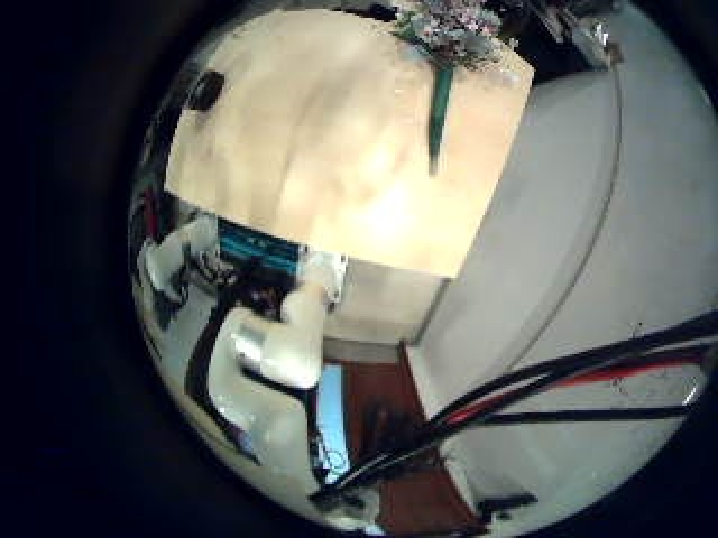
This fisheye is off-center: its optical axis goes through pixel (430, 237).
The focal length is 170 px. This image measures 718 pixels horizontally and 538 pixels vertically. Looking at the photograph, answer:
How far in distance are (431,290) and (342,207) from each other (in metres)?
1.203

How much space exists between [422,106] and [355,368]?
1.759m

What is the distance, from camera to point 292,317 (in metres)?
0.206

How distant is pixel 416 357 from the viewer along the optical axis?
1.360 m

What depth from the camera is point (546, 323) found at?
1.876ft

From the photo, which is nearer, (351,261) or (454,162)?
(454,162)

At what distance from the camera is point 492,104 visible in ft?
1.177

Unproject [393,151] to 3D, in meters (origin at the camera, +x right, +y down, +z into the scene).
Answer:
(-0.081, -0.188, 0.340)

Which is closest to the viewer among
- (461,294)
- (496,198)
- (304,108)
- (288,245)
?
(304,108)

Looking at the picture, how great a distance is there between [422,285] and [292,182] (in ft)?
3.992

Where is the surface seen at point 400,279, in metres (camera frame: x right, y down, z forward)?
(-0.235, 0.329, 1.276)

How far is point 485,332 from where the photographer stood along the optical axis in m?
0.861

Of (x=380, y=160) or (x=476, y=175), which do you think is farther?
(x=476, y=175)

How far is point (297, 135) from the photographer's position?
10.29 inches

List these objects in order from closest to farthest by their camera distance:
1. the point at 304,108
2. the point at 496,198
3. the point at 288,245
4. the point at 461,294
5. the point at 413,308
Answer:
the point at 304,108, the point at 288,245, the point at 496,198, the point at 461,294, the point at 413,308

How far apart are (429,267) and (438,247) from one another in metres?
0.065

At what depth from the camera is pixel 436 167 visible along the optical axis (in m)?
0.372

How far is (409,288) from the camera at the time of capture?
1330mm

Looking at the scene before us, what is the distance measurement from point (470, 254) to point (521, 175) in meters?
0.625

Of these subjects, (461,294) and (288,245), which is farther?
(461,294)

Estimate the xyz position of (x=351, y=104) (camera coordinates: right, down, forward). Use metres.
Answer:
(-0.169, -0.282, 0.276)

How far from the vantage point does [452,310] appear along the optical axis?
1.206m

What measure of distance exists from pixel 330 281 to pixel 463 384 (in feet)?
3.474
